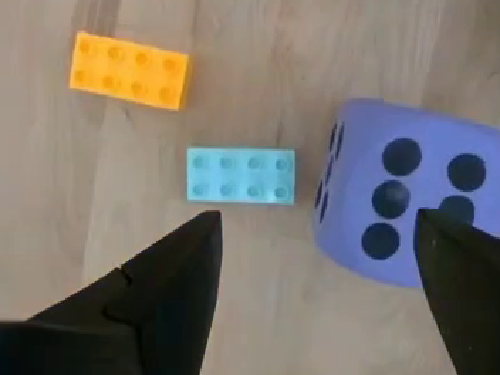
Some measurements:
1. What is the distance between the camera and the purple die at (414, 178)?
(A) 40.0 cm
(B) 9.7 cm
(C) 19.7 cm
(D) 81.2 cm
C
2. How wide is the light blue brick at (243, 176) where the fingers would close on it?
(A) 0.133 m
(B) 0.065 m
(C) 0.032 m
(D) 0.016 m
C
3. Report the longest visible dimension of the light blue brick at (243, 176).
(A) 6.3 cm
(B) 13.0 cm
A
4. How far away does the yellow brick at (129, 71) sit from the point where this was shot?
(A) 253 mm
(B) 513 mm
A
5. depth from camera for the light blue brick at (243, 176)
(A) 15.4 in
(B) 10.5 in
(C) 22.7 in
B
